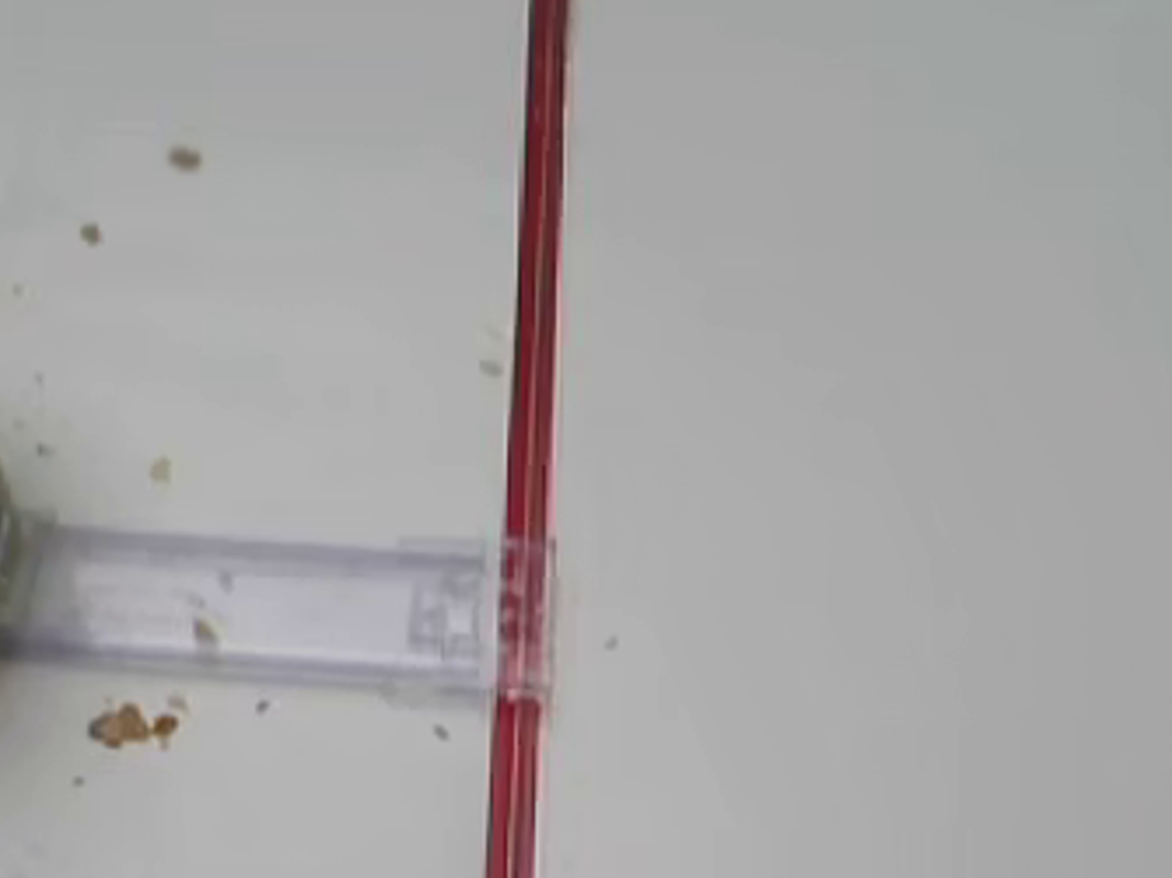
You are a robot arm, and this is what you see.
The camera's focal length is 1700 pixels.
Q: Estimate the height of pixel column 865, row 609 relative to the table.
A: Its height is 0.0 cm.
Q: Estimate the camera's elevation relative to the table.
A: It's 33.2 cm up.
